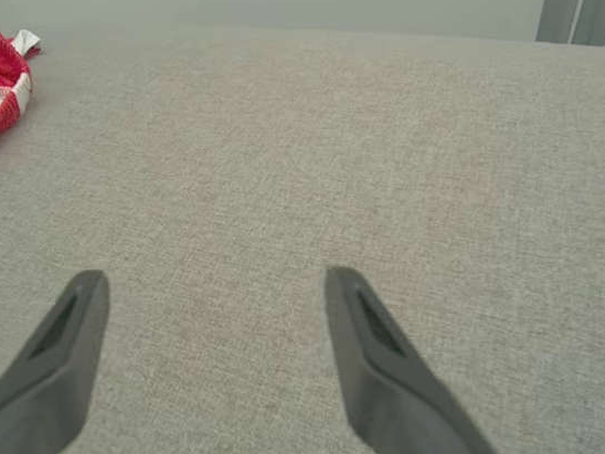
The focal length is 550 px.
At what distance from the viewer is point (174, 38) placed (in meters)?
0.470

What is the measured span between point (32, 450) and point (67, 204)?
0.798 feet

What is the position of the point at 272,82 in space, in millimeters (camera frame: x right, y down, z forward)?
(-21, -99, 380)

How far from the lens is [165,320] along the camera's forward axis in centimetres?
22.7

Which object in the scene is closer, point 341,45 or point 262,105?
point 262,105

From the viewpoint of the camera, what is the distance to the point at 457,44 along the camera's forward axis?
0.427 meters

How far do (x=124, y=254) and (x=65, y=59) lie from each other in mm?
275

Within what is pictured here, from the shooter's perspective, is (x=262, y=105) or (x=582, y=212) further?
(x=262, y=105)

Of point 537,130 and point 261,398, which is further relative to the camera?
point 537,130

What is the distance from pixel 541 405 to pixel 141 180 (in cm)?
21.4

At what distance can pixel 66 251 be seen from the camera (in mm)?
260

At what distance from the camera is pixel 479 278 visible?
9.28 inches

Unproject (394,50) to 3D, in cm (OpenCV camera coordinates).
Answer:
(6.5, -12.8, 41.9)

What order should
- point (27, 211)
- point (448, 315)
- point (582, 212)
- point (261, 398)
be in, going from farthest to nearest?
point (27, 211)
point (582, 212)
point (448, 315)
point (261, 398)

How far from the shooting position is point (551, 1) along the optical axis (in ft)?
2.238

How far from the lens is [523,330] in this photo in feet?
0.715

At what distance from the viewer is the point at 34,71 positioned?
0.431 meters

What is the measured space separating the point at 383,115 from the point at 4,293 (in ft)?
0.758

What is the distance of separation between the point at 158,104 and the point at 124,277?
16.1cm

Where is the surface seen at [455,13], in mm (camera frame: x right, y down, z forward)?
(182, -260, 718)

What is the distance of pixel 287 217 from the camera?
268 millimetres

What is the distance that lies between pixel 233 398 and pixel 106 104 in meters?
0.253

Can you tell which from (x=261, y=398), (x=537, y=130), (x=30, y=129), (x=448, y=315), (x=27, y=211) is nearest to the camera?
(x=261, y=398)
